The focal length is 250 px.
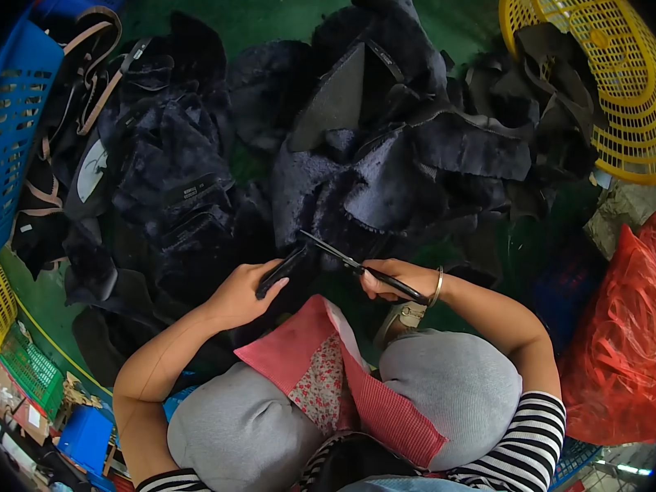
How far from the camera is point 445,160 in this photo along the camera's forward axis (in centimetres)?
32.3

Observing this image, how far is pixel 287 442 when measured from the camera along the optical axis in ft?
0.62

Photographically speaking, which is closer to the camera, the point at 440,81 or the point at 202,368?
the point at 440,81

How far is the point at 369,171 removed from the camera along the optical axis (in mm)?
333

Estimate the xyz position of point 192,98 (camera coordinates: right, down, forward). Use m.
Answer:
(-0.196, -0.214, 0.282)

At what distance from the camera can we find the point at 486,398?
0.15 m

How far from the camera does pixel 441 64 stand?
30.7 centimetres

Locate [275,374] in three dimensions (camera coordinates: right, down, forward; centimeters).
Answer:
(-6.5, 15.8, 27.8)

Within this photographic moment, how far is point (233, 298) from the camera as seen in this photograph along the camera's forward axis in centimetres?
28.2

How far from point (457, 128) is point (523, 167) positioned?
0.696 ft

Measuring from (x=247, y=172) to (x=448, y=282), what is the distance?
37.5 centimetres

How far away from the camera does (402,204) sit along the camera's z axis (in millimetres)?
385

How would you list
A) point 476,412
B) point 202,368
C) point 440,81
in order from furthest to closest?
point 202,368
point 440,81
point 476,412

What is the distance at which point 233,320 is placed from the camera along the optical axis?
27.9 centimetres

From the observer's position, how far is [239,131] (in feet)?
1.22

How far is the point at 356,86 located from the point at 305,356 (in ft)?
1.31

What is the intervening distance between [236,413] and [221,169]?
32.8cm

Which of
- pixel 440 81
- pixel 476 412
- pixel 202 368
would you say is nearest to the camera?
pixel 476 412

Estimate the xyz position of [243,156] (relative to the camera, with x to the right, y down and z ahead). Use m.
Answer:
(-0.155, -0.165, 0.424)

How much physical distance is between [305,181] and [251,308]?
0.17 metres

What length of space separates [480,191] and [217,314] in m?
0.45
